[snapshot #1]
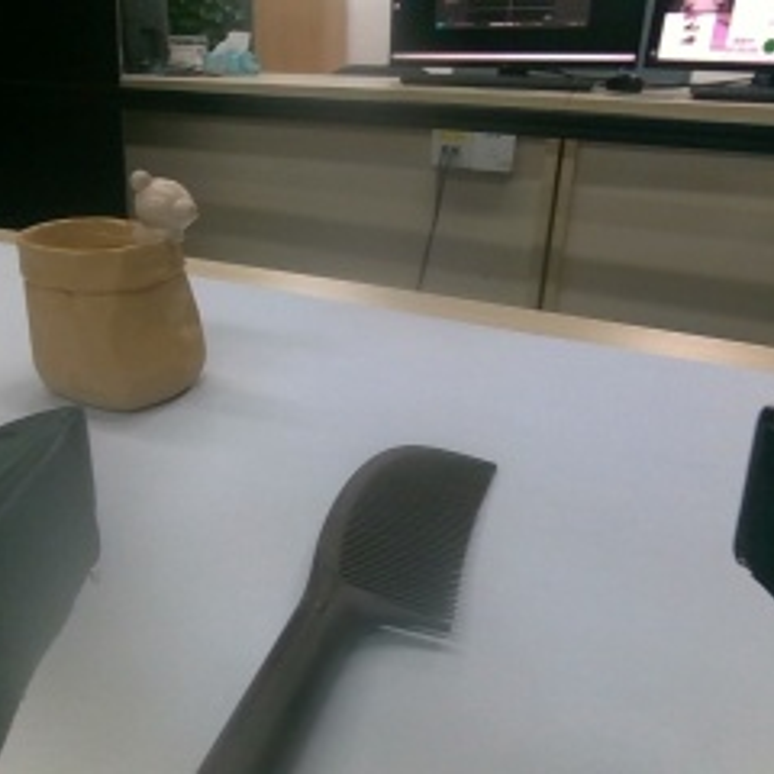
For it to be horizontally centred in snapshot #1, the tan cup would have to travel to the right.
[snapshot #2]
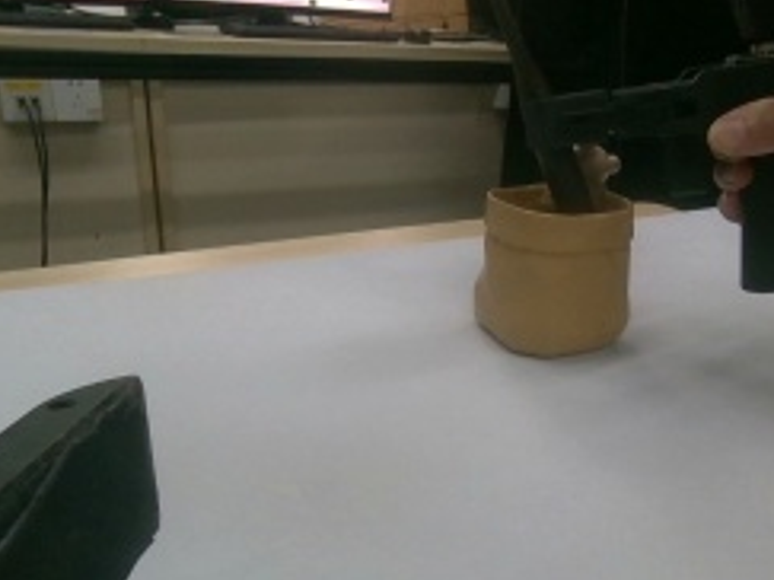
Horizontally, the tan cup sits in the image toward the right.
